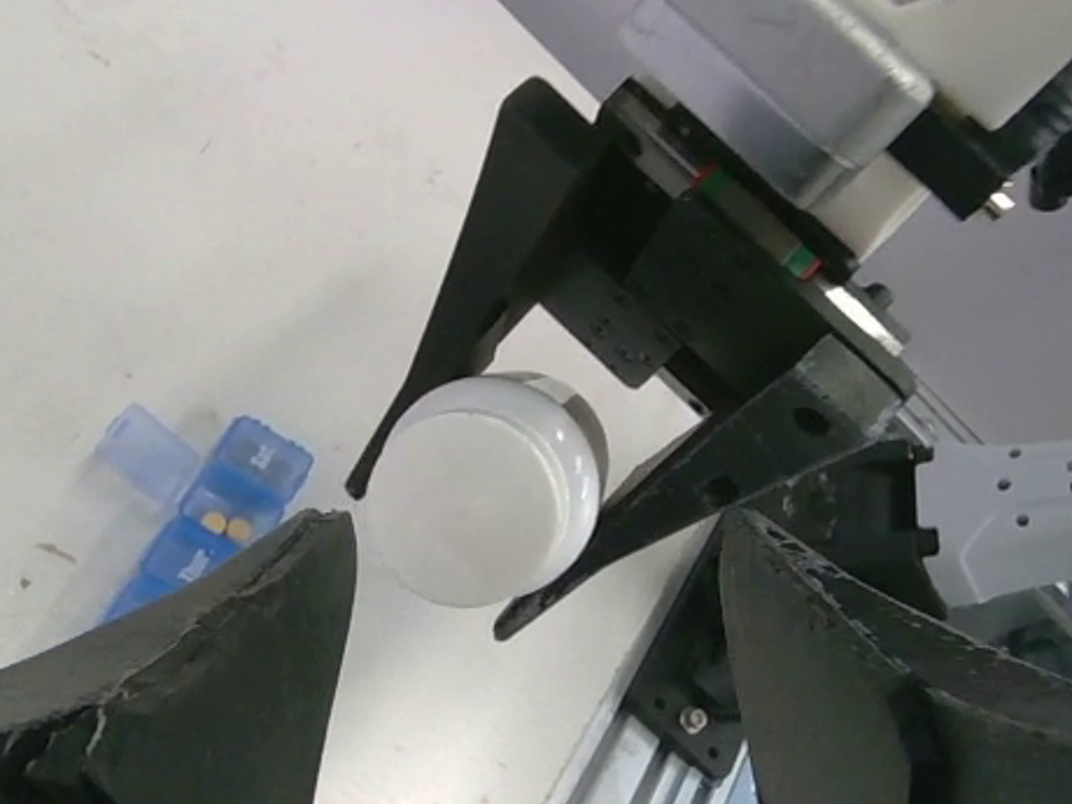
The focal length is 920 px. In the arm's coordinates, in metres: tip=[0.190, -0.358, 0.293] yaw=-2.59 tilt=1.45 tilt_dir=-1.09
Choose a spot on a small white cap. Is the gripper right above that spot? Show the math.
Small white cap: pixel (488, 490)
Spot straight below the gripper: (176, 778)
Gap right in the image ≈ 0.005 m
Gap up in the image ≈ 0.020 m
Image right, in the arm's axes = (cos(yaw), sin(yaw)) = (cos(-2.59), sin(-2.59)) = (-0.852, -0.524)
Image up, in the arm's axes = (-sin(yaw), cos(yaw)) = (0.524, -0.852)
Move = gap right × image right + gap up × image up = 0.005 × (-0.852, -0.524) + 0.020 × (0.524, -0.852) = (0.006, -0.020) m
Goal = tip + move = (0.190, -0.358) + (0.006, -0.020) = (0.196, -0.378) m
Length of the move = √(0.006² + (-0.020)²) = 0.021 m
Lined up (within 0.02 m)? 0.021 ≥ 0.02, so no
